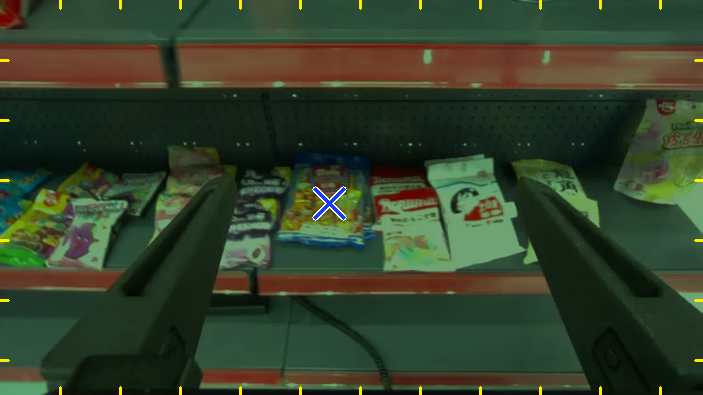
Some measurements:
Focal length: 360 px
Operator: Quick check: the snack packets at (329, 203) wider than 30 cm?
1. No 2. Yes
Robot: 1. No
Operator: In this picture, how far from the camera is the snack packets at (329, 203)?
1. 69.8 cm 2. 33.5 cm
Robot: 1. 69.8 cm
